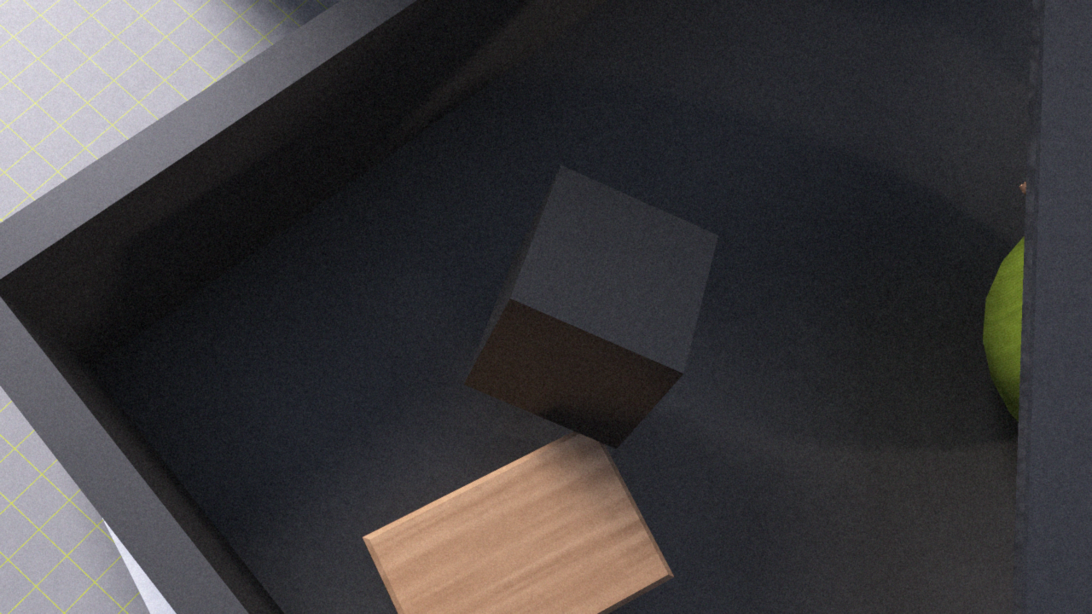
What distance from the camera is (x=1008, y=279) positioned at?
0.274 m

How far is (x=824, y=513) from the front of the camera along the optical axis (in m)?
0.293

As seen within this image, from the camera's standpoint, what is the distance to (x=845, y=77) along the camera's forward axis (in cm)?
33.3

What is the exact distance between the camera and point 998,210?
327 mm

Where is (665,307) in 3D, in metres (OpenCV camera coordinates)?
(0.025, 0.000, 0.226)

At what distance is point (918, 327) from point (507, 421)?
0.401 ft

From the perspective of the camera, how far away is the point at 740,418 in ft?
0.977

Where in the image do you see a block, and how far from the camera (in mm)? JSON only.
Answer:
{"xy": [525, 541], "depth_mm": 241}

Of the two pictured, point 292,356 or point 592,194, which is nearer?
point 592,194

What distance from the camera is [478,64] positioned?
0.297m

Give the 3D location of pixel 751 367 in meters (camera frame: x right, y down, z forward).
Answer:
(0.057, 0.017, 0.302)

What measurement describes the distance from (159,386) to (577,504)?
115mm

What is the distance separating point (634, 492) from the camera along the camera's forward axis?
288mm

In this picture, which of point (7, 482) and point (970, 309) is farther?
point (970, 309)

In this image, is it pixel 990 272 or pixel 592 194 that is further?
pixel 990 272

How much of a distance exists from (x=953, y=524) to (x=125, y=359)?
0.739ft

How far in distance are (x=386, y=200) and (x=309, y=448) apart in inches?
2.81

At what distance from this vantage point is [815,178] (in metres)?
0.321
